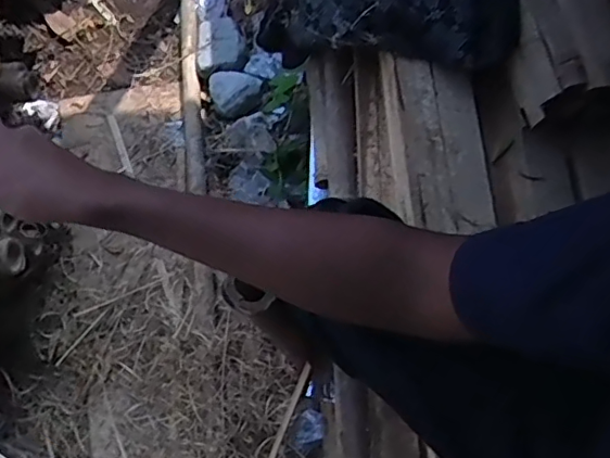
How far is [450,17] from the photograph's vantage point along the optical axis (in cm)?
74.8

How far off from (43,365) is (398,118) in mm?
1138

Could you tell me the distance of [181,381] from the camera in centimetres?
140.9

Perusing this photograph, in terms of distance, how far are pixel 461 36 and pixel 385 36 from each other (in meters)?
0.096

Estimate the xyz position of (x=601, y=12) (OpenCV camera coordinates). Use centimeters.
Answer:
(35.2, -25.6, 71.4)

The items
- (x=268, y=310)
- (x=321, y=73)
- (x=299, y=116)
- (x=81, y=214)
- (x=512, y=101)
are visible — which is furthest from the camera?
(x=299, y=116)

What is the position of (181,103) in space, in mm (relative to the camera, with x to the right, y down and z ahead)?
(-366, -373, 1792)

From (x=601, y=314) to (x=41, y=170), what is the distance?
15.34 inches

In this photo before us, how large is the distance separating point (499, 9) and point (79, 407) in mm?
1256

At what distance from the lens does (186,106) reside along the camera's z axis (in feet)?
5.860

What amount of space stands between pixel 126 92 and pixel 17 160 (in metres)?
1.440

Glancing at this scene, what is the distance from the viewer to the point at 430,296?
0.421 m

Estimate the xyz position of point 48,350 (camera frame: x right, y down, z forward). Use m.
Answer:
(-0.628, 0.296, 1.475)

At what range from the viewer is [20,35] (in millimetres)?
1872

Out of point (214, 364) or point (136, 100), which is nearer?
point (214, 364)

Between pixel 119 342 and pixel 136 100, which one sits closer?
pixel 119 342

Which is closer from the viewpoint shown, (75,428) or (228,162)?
(75,428)

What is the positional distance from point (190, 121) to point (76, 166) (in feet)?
4.344

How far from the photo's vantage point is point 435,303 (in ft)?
1.378

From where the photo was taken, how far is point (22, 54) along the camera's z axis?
1853mm

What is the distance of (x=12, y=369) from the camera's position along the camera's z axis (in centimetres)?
146.1

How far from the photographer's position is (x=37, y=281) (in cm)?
150.5

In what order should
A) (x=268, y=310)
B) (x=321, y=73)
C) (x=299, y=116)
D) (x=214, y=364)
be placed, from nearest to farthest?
1. (x=268, y=310)
2. (x=321, y=73)
3. (x=214, y=364)
4. (x=299, y=116)
